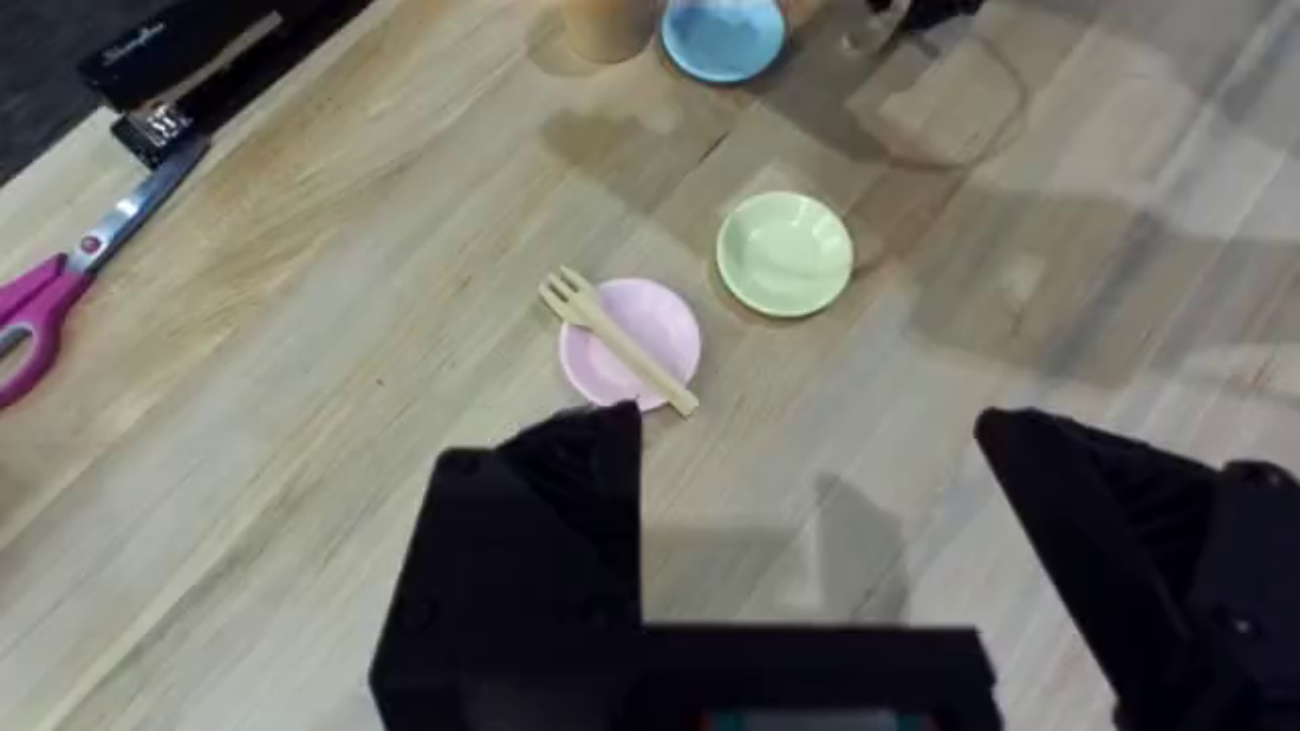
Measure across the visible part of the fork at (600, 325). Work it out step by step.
Physical span ~ 11.4 cm
Edge pixels: (548, 274), (689, 414)
Span in pixels = sqrt((689 - 548)**2 + (414 - 274)**2) = 199 px
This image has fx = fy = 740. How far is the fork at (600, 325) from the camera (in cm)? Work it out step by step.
Depth = focal length * physical span / span in pixels = 740 * 11.4 / 199 = 42.4 cm
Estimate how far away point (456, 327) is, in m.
0.427
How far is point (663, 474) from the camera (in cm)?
40.4
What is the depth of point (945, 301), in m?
0.436
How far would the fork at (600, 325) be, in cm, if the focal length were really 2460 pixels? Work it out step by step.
Depth = focal length * physical span / span in pixels = 2460 * 11.4 / 199 = 140.9 cm
